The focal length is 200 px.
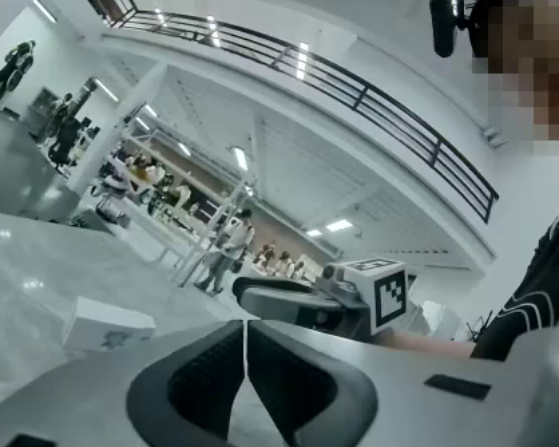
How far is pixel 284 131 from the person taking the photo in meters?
2.976

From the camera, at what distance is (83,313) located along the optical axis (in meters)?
0.154

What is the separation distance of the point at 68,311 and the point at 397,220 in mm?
3835

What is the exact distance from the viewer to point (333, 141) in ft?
7.047

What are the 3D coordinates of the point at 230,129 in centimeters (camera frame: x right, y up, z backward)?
(-93.5, 191.3, -375.8)

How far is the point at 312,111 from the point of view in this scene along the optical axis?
2173 mm

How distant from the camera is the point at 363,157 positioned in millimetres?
2145

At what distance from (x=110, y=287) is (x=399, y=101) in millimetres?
3709

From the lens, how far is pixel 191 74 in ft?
7.247

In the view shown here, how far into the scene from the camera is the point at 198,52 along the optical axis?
6.910 feet

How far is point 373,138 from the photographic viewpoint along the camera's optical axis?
2.083 m

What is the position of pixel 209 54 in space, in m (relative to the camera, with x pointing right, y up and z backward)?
(-0.844, 2.280, -2.111)

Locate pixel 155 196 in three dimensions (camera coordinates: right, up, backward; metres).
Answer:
(-1.414, 0.322, -2.041)

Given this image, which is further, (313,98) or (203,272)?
(203,272)

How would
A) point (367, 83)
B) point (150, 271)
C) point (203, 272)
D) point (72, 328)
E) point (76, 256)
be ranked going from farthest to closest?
1. point (203, 272)
2. point (367, 83)
3. point (150, 271)
4. point (76, 256)
5. point (72, 328)

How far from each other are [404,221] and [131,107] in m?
4.444

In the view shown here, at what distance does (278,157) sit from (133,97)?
8.840 ft

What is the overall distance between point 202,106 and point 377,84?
3.168 metres

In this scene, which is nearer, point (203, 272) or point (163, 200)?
point (163, 200)

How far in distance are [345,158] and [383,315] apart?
90.95 inches

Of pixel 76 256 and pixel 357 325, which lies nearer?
pixel 357 325

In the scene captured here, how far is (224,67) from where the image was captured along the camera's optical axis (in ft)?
7.171

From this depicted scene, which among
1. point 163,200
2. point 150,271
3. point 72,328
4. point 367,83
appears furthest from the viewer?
point 367,83
